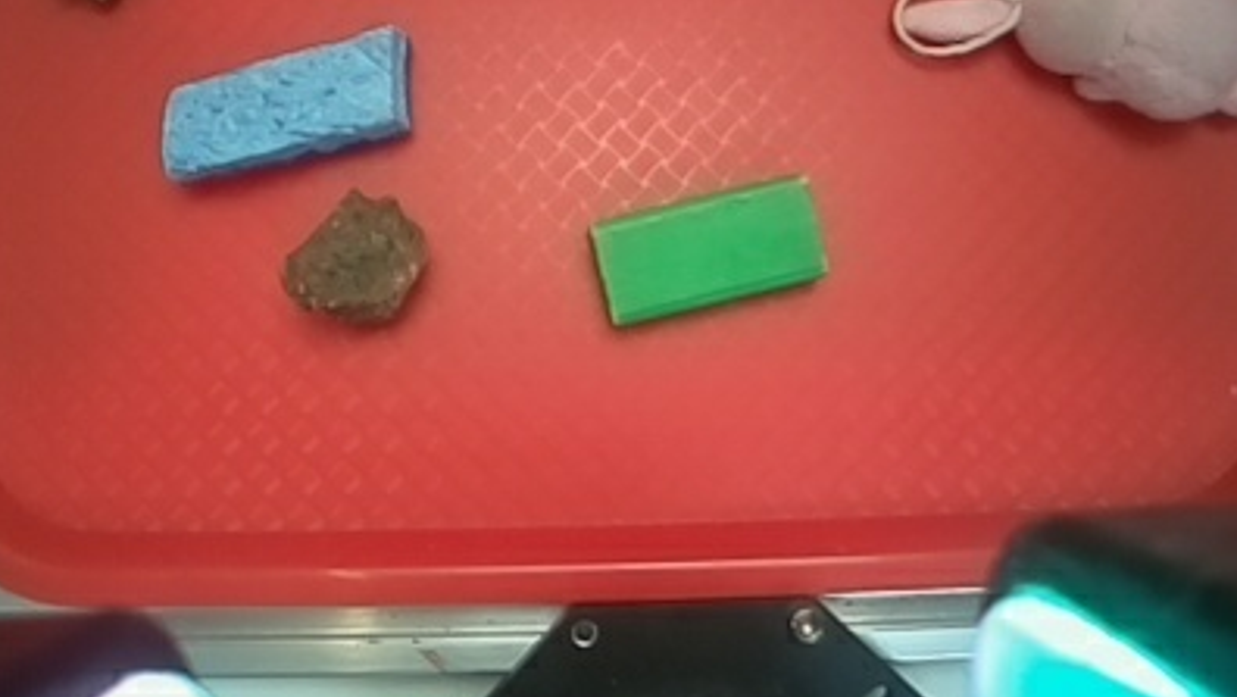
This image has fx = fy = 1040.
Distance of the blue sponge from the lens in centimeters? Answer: 27.9 cm or so.
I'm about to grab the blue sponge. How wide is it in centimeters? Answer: 2.8 cm wide.
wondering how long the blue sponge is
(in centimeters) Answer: It's about 6.8 cm long.
